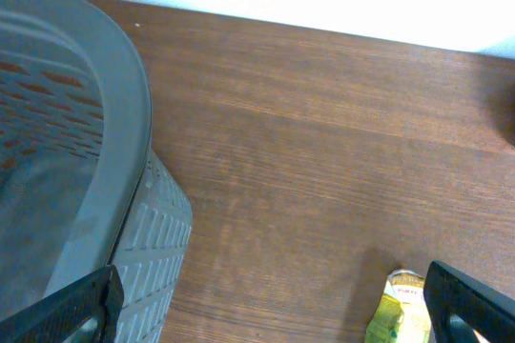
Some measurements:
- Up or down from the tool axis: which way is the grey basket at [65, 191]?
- down
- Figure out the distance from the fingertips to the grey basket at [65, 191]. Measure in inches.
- 15.2 in
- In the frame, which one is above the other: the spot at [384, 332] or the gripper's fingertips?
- the gripper's fingertips
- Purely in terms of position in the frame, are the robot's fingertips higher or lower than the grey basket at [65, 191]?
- lower
